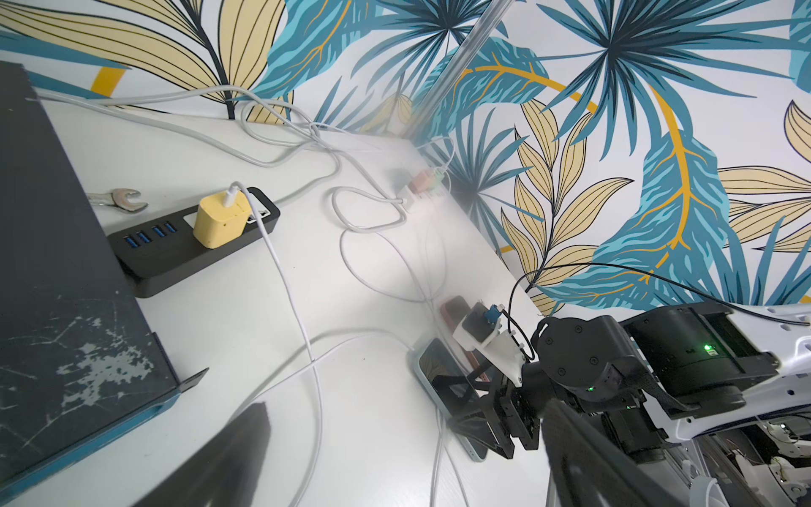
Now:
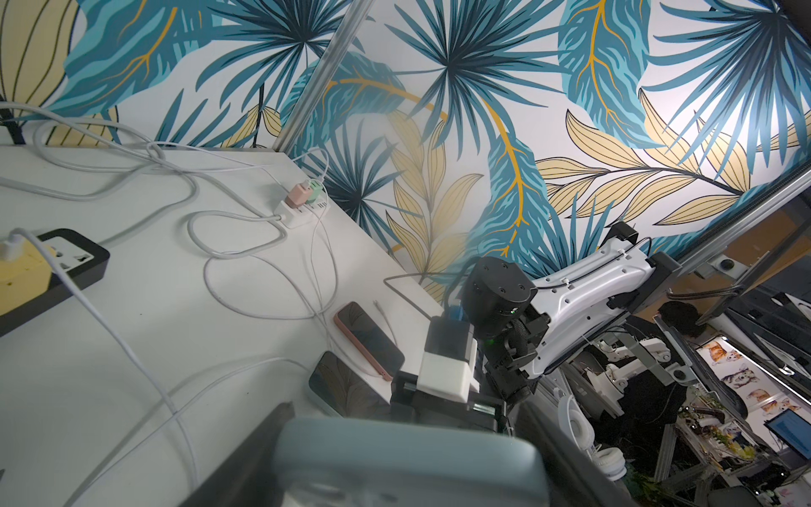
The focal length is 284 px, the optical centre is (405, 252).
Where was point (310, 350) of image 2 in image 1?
[417, 332]
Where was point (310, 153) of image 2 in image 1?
[433, 142]
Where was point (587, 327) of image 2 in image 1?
[782, 404]
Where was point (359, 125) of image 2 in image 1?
[488, 115]
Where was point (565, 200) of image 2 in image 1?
[759, 225]
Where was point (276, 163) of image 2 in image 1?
[401, 149]
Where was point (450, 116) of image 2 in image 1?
[601, 108]
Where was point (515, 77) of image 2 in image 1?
[710, 59]
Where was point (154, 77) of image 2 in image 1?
[323, 65]
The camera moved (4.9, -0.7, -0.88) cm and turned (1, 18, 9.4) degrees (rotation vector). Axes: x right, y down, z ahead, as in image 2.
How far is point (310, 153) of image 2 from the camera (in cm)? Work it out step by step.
Match in image 1: (433, 142)
Lens distortion: small
With the camera's turn undone = (433, 142) rotated by (-1, -18, -9.4) degrees = (325, 149)
Parallax in x = 325 - 310 = 15 px
Pixels from centre = 325 - 405 = -80 px
Depth = (focal length × move right - pixels from centre × move ahead) / parallax = (284 × 4.9 - (-80) × (-0.88)) / 15 = (1391.6 - 70.4) / 15 = 1321.2 / 15 = 88.1 cm
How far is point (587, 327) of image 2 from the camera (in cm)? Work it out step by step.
Match in image 1: (782, 404)
Lens distortion: small, but non-square pixels can throw off triangulation
Estimated depth ≈ 47.7 cm
